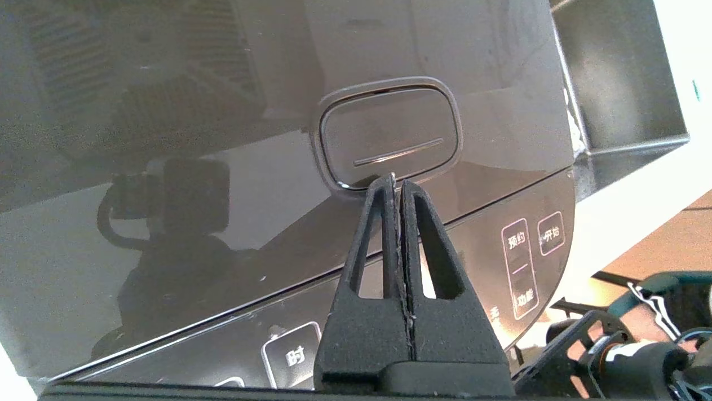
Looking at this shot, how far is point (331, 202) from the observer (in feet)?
0.415

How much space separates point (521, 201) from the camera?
0.171 metres

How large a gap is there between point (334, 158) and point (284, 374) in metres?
0.074

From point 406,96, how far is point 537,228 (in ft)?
0.313

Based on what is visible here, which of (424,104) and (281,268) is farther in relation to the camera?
(424,104)

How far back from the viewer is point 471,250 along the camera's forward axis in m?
0.157

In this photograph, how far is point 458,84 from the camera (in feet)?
0.501

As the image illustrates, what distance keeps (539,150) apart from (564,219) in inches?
1.60

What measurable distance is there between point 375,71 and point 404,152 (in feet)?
0.103

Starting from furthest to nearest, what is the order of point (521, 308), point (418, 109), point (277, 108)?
point (521, 308)
point (418, 109)
point (277, 108)

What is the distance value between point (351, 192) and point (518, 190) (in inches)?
3.44

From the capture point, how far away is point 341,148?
128 millimetres

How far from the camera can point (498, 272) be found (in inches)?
6.49

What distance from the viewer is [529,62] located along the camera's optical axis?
0.572 feet

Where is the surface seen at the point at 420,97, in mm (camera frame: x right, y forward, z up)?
(25, 143, 40)

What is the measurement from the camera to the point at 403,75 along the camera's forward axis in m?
0.140

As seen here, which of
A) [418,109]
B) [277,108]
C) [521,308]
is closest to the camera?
[277,108]

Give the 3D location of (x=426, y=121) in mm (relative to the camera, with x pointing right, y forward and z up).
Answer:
(28, 145, 31)

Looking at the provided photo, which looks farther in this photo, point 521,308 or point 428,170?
point 521,308

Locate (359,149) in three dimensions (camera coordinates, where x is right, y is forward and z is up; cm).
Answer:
(0.1, 13.1, 1.8)

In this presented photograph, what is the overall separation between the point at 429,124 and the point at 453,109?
0.014 meters

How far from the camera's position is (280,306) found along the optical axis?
0.119 m

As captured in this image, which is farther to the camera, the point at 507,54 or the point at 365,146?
the point at 507,54
